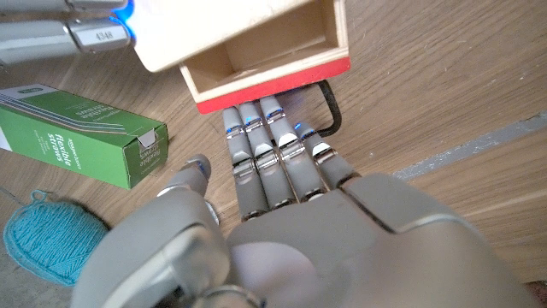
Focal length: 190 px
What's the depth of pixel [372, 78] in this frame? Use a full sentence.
Pixel [372, 78] sits 0.207 meters from the camera.
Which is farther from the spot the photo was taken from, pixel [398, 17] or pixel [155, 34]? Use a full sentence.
Checking pixel [398, 17] against pixel [155, 34], the farther from the camera turns out to be pixel [398, 17].
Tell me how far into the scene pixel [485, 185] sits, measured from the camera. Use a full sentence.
The scene depth at pixel [485, 185] is 0.241 meters.
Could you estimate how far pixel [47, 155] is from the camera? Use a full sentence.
In this image, the depth of pixel [47, 155] is roughly 0.242 meters.
